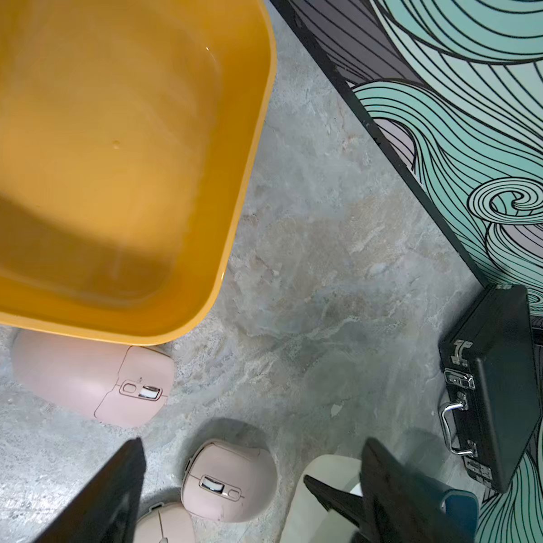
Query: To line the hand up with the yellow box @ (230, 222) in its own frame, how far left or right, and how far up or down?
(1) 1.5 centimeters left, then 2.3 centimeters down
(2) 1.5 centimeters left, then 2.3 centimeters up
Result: 2
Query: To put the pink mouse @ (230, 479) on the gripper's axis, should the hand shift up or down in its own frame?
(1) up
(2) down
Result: 2
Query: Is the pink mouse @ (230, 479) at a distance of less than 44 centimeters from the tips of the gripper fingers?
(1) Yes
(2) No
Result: 1
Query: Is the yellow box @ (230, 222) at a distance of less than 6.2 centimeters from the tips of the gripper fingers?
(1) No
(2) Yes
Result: 1
